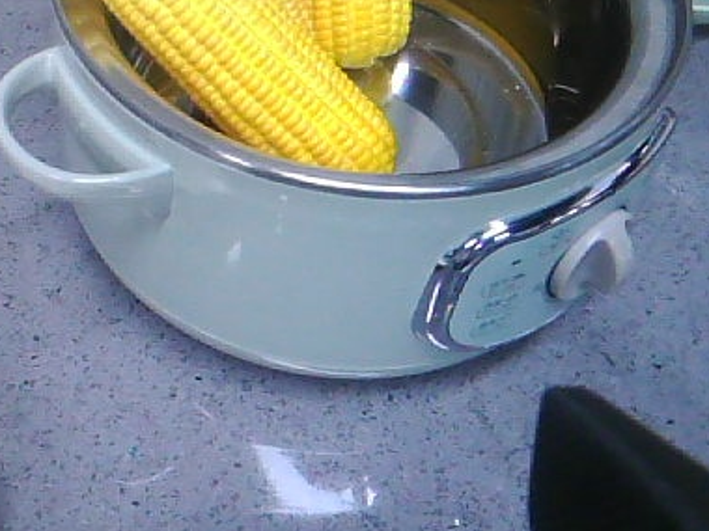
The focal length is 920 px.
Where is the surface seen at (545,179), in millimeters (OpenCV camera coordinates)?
(60, -27, 301)

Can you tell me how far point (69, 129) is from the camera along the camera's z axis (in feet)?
1.05

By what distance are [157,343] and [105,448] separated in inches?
2.04

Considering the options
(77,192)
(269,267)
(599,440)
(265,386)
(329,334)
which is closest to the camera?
(599,440)

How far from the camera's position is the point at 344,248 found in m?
0.30

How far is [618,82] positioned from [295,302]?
0.456ft

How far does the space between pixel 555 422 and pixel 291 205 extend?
18.7 cm

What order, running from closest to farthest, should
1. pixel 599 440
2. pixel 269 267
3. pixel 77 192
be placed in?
1. pixel 599 440
2. pixel 77 192
3. pixel 269 267

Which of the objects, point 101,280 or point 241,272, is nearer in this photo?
point 241,272

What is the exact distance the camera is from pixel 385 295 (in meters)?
0.32

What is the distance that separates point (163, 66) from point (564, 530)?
0.27 metres

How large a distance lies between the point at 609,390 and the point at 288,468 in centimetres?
14.5

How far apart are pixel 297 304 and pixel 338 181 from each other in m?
0.06

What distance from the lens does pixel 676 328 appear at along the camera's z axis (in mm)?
443

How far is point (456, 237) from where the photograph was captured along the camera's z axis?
0.30 metres

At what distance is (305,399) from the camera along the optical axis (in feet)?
1.29

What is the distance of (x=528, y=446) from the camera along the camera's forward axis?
1.294 ft

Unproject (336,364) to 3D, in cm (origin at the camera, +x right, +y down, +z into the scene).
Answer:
(-0.7, 3.8, 35.4)

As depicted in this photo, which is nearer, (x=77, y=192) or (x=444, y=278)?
(x=77, y=192)

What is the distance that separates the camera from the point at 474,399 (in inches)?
15.93

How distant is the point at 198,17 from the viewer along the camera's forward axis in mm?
325

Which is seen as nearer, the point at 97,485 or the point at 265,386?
the point at 97,485

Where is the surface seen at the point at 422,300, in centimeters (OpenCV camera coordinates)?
(2.3, 1.2, 32.5)
